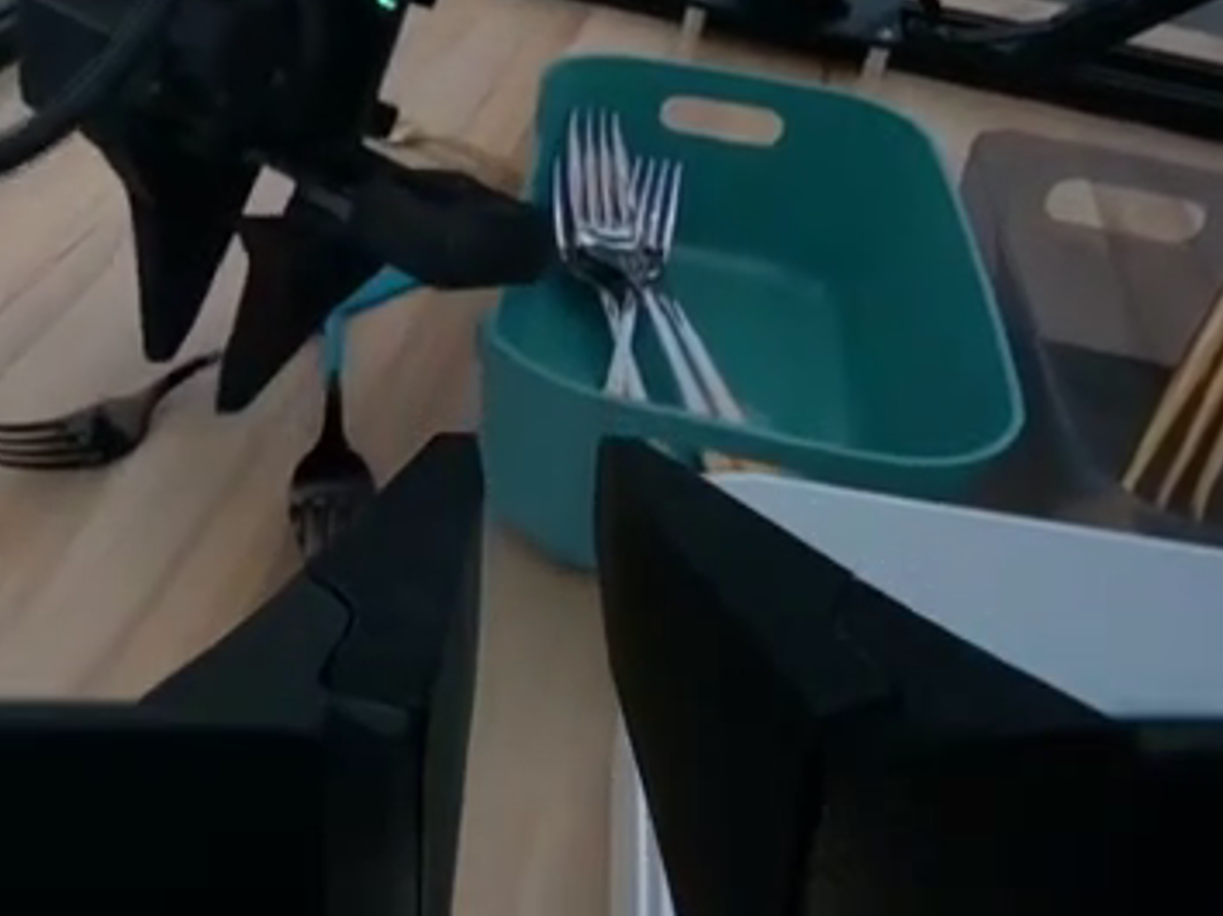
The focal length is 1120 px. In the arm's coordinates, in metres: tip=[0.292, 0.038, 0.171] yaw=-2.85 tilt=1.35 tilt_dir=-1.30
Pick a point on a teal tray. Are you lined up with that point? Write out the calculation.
Teal tray: at (823, 274)
Where the gripper would land if it went straight down: below the picture
Error right in the picture ≈ 0.158 m
Error up in the picture ≈ 0.307 m
Picture right, in the arm's axes = (cos(yaw), sin(yaw)) = (cos(-2.85), sin(-2.85)) = (-0.958, -0.287)
Picture up, in the arm's axes = (-sin(yaw), cos(yaw)) = (0.287, -0.958)
Move = error right × picture right + error up × picture up = 0.158 × (-0.958, -0.287) + 0.307 × (0.287, -0.958) = (-0.063, -0.339) m
Target = tip + move = (0.292, 0.038) + (-0.063, -0.339) = (0.229, -0.301) m
Length of the move = √((-0.063)² + (-0.339)²) = 0.345 m
Lined up (within 0.02 m)? 0.345 ≥ 0.02, so no
